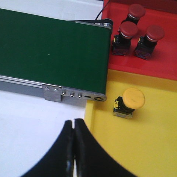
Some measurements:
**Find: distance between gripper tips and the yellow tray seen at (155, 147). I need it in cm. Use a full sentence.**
Measured from the fingertips, the yellow tray seen at (155, 147) is 28.4 centimeters away.

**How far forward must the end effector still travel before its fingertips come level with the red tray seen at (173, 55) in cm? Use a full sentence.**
The approach-axis offset between the TCP and the red tray seen at (173, 55) is 34.3 centimeters.

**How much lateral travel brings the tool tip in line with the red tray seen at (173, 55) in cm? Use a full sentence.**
The horizontal offset in the image from the tool tip to the red tray seen at (173, 55) is 23.8 centimeters right.

